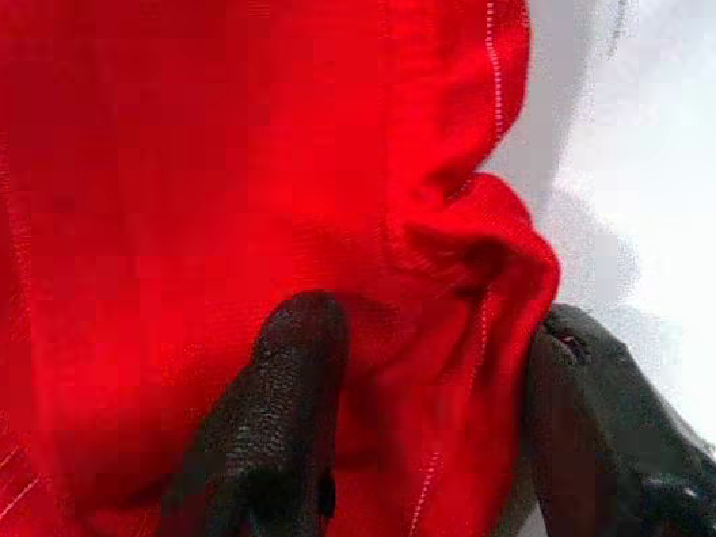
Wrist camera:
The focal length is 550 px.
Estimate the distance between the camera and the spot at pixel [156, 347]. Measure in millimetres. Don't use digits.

one hundred one millimetres

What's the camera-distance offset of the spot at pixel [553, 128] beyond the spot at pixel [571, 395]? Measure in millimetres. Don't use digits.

thirty millimetres

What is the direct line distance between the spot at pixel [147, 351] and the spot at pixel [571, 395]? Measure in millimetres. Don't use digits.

seventy-three millimetres

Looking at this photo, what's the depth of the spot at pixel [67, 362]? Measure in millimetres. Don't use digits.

ninety-eight millimetres

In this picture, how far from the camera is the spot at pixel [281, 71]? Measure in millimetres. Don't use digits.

one hundred two millimetres

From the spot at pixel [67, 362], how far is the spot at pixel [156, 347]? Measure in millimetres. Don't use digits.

fifteen millimetres

